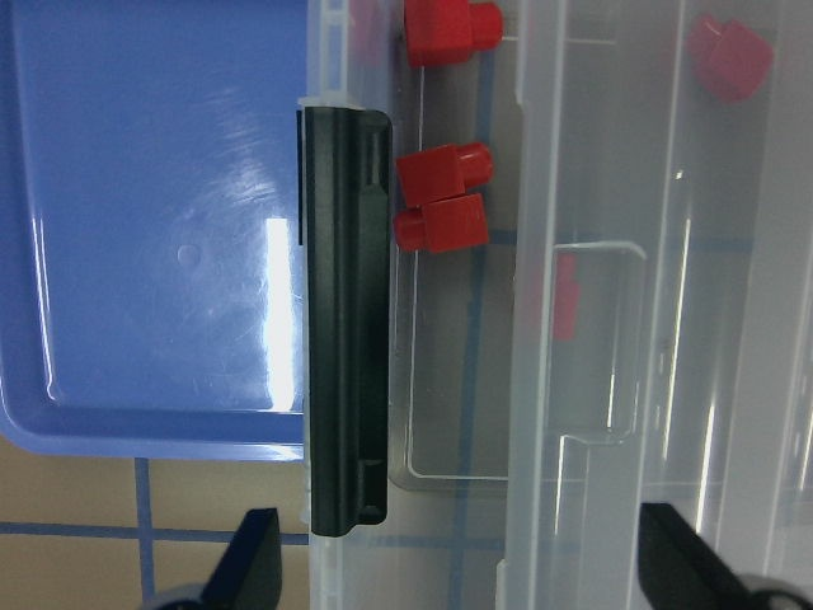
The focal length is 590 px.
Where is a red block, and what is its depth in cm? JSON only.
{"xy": [445, 31], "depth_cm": 32.7}
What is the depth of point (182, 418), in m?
0.407
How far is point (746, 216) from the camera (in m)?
0.386
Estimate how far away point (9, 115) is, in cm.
36.6
